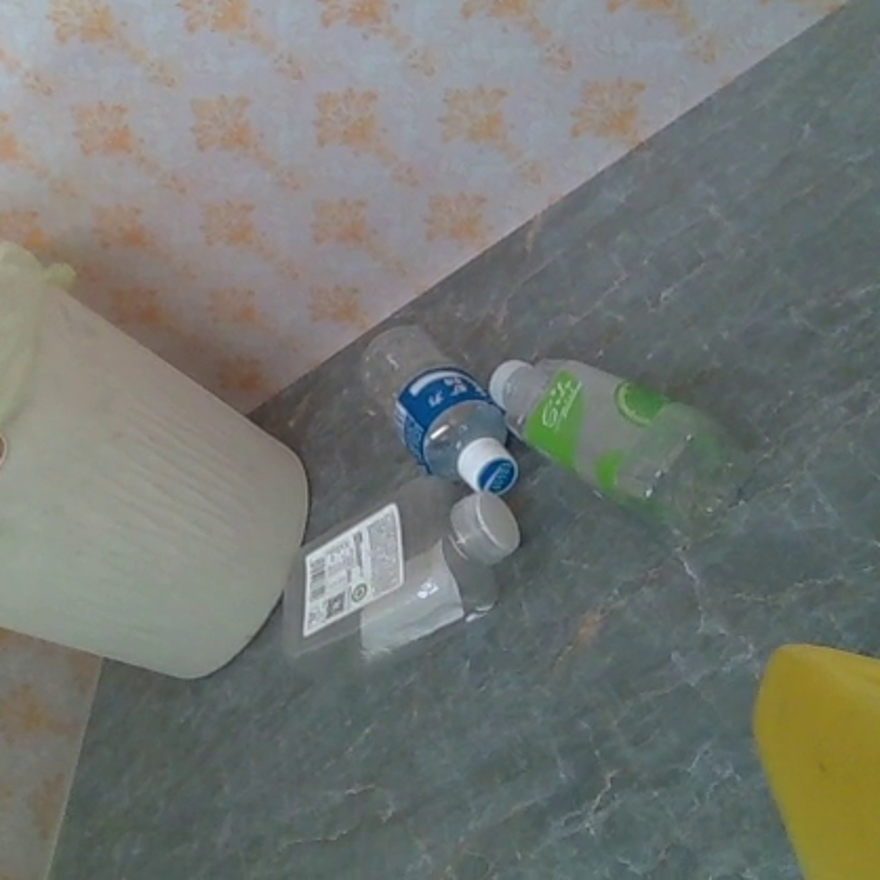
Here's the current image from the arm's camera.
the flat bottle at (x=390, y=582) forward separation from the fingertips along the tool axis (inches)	12.2
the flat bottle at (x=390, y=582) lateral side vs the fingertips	right
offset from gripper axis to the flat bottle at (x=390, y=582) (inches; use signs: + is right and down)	(1.1, 9.7)
